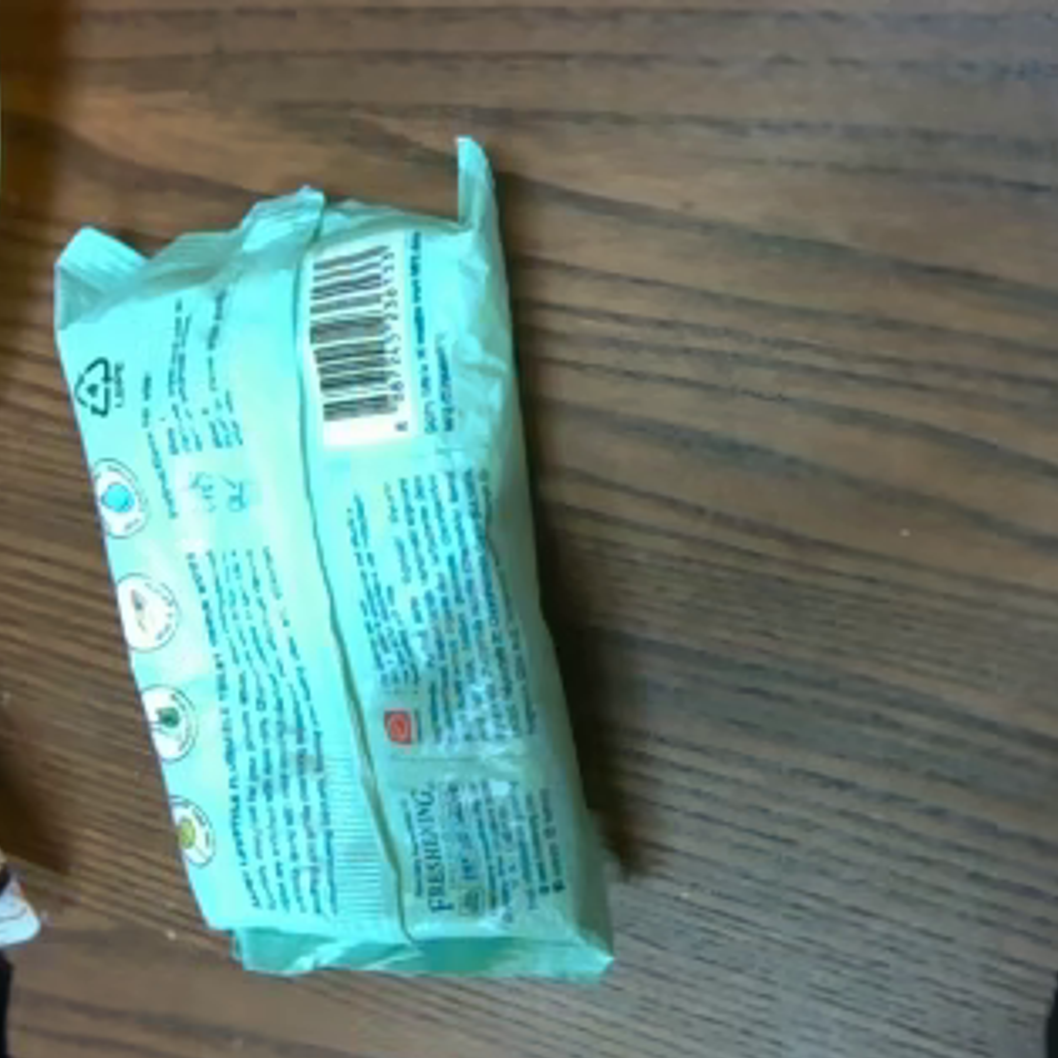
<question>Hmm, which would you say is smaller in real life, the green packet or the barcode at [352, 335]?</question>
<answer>The barcode.</answer>
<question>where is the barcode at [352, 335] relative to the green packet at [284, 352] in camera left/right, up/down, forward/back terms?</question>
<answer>Right: 10 millimetres, up: 1 millimetre, back: 4 millimetres.</answer>
